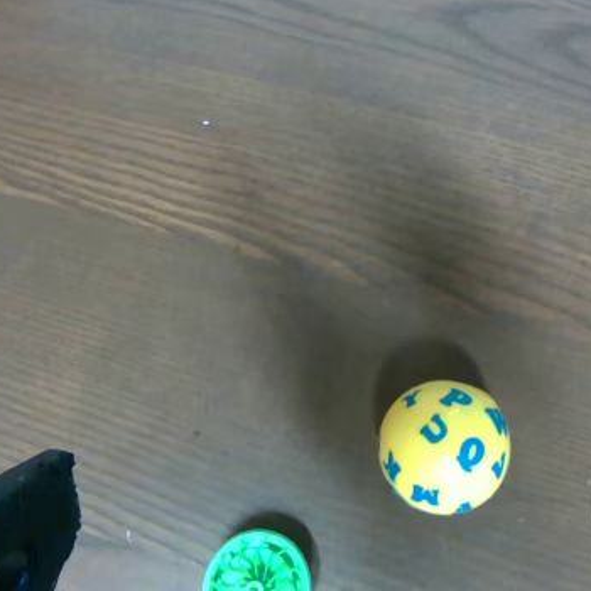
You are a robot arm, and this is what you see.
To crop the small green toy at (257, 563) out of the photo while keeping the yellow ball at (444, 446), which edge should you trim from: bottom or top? bottom
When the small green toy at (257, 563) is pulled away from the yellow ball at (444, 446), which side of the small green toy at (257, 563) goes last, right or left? right
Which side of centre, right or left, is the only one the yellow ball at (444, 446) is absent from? left
